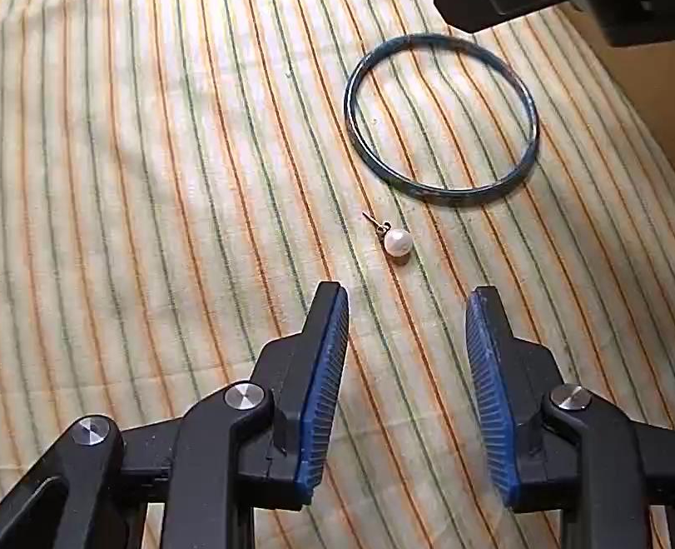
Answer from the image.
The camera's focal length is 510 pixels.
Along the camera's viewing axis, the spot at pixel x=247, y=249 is 153 mm out.
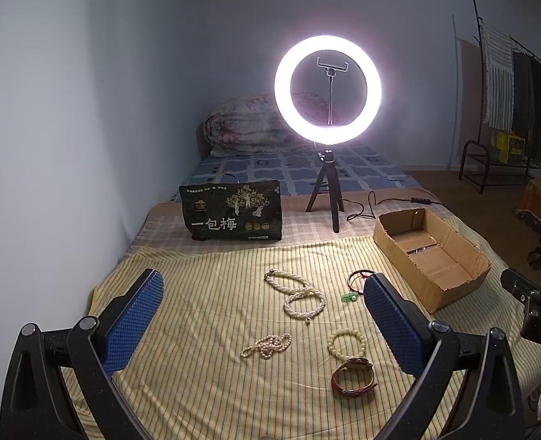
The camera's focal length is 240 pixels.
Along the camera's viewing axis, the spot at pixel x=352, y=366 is 285 mm out.
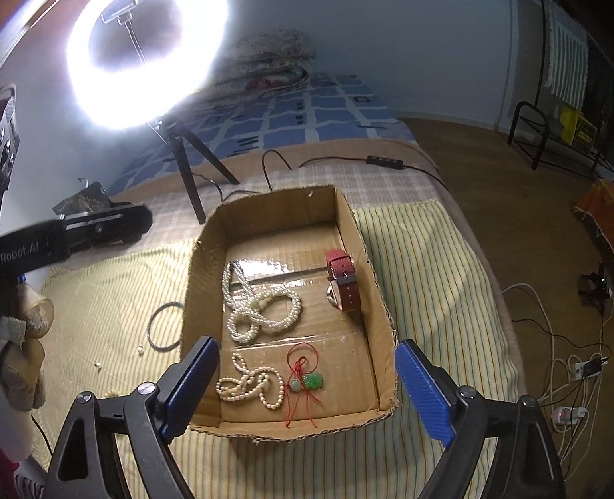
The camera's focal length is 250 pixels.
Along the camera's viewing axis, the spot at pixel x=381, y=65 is 1166 mm out.
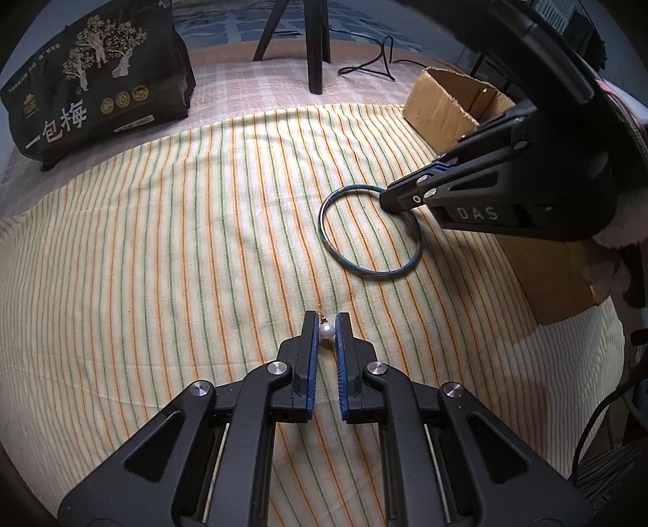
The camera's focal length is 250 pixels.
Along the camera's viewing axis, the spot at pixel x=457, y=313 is 144 mm out.
